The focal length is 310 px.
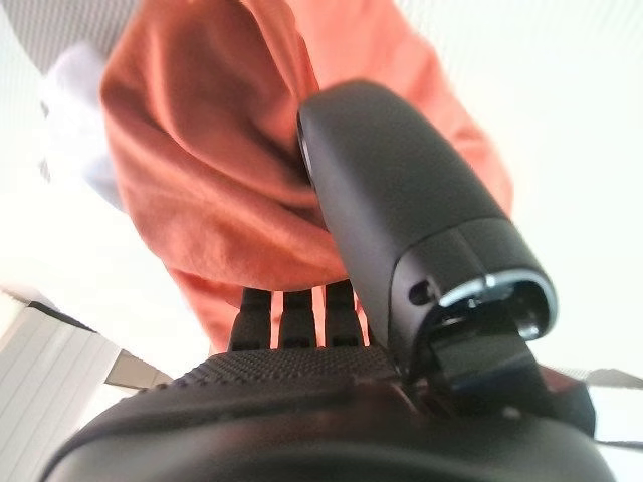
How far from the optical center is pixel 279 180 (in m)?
0.115

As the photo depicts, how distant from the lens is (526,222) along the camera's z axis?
0.210 meters

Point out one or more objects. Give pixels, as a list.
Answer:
- white garment (74, 119)
- orange garment (210, 171)

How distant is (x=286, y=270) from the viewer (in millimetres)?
117

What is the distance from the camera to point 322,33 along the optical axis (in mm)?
111
